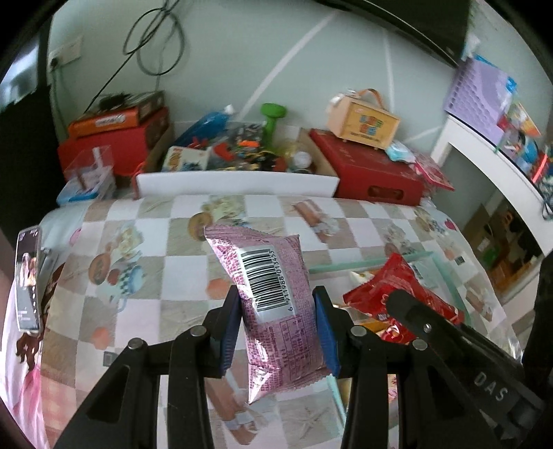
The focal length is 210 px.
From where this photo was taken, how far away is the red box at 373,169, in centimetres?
The red box at 373,169 sits about 49.1 cm away.
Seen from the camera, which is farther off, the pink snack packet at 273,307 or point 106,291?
Point 106,291 lies farther out.
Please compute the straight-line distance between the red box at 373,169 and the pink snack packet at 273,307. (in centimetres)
Looks like 51.3 cm.
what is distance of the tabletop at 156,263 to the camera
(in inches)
That's 10.2 in.
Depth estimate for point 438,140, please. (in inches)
I'd say 24.5 in.
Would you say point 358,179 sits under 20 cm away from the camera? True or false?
false
